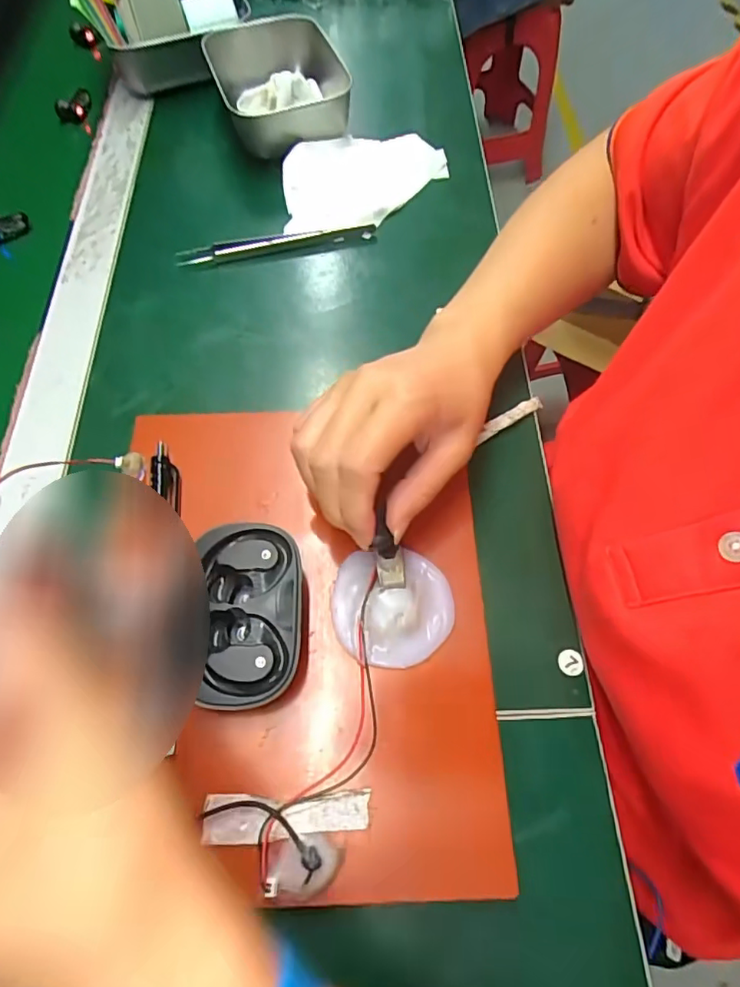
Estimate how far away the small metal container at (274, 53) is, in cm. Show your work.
Edge pixels: (236, 25), (282, 156)
Actual span parallel to the image plane: about 11.6 cm
Span in pixels = sqrt((282 - 236)^2 + (156 - 25)^2) = 139 px
Focal length: about 550 px
Depth = focal length * actual span / span in pixels = 550 * 11.6 / 139 = 45.9 cm
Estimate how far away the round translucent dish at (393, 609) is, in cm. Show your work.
Edge pixels: (331, 609), (455, 609)
Actual span parallel to the image plane: about 6.4 cm
Span in pixels = 455 - 331 = 124 px
Depth = focal length * actual span / span in pixels = 550 * 6.4 / 124 = 28.4 cm
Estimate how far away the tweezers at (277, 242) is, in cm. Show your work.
Edge pixels: (176, 259), (374, 231)
Actual span parallel to the image plane: about 15.5 cm
Span in pixels = sqrt((374 - 176)^2 + (259 - 231)^2) = 200 px
Depth = focal length * actual span / span in pixels = 550 * 15.5 / 200 = 42.6 cm
